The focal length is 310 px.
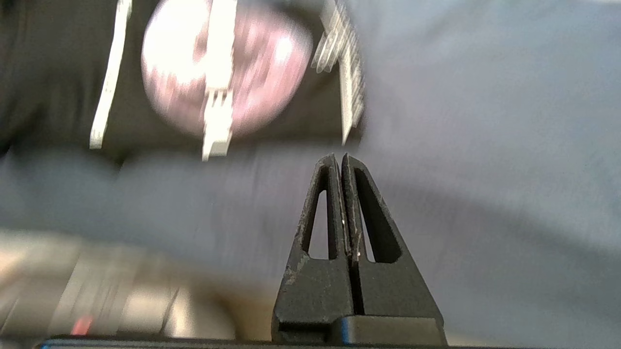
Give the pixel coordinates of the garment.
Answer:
[219,72]

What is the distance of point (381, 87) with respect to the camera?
0.968 ft

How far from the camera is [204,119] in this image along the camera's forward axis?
283mm

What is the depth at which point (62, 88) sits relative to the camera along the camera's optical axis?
0.972 ft

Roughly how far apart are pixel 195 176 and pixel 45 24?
0.23 metres

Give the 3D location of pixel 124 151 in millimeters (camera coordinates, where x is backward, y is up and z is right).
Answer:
(-280, 22, -170)

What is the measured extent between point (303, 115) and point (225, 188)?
97 millimetres

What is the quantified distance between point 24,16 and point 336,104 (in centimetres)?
33.8

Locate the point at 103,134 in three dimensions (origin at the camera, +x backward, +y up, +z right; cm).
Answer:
(-28.1, 3.8, -19.0)

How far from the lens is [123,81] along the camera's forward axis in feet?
0.98

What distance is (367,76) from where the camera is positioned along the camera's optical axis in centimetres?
30.1

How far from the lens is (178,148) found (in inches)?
11.11

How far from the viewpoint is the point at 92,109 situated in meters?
0.29

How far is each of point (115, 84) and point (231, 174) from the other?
145 millimetres

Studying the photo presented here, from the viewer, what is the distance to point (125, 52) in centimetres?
30.6
